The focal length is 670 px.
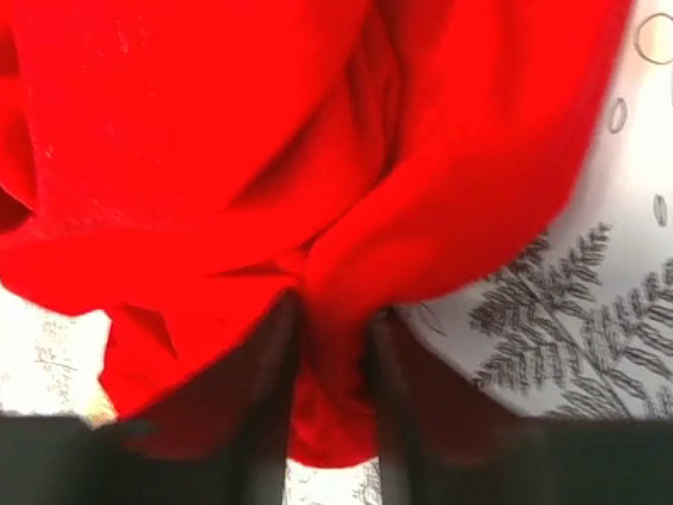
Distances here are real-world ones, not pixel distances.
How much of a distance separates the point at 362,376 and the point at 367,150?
0.052 meters

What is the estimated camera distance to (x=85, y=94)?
9.7cm

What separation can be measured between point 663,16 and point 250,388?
90 mm

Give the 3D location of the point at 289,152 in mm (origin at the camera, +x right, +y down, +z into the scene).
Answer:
(-8, -17, 112)

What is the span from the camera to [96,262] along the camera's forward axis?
14.5 cm

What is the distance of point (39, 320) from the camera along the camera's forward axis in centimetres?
29.7

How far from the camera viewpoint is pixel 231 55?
0.094 meters

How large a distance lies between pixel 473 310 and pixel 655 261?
4.0cm

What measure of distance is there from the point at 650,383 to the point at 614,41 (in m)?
0.061

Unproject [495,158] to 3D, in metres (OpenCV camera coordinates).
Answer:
(0.027, -0.016, 0.112)

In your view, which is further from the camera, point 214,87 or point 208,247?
point 208,247

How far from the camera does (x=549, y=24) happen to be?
0.354 feet

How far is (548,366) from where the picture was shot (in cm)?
13.5

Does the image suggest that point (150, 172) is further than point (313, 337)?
No

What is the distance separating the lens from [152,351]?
0.592 feet

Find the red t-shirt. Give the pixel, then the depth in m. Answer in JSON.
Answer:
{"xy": [187, 26], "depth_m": 0.091}

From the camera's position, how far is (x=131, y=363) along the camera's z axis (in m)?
0.186

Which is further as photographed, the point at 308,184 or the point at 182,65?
the point at 308,184
